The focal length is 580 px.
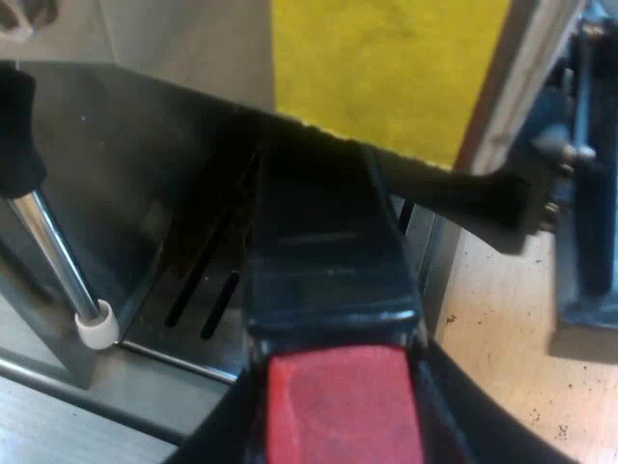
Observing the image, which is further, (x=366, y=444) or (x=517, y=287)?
(x=517, y=287)

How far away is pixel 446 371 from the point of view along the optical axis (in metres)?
0.096

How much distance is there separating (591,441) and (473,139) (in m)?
0.267

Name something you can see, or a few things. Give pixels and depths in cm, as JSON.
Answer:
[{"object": "wooden table", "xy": [512, 337], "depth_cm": 31.3}, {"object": "steam wand", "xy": [59, 260], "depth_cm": 17.3}, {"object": "slotted drip tray", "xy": [183, 299], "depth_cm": 25.0}]

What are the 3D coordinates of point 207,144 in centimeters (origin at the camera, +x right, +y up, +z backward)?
(-5.4, 5.0, -28.7)

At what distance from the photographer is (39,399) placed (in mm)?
230

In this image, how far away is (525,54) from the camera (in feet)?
0.203

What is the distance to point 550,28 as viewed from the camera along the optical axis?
6.0cm

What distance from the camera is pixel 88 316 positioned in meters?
0.200

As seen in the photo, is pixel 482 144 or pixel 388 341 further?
pixel 388 341

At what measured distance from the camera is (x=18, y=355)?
23.8cm

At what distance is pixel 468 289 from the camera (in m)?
0.327

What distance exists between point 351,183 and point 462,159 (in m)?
0.038

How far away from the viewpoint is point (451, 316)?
317 millimetres

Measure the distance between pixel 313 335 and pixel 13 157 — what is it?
0.300 ft

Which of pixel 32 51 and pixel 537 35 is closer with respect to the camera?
pixel 537 35

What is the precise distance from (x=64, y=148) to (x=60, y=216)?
22mm

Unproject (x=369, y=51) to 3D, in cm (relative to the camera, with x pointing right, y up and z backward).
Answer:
(0.6, 2.2, -6.7)
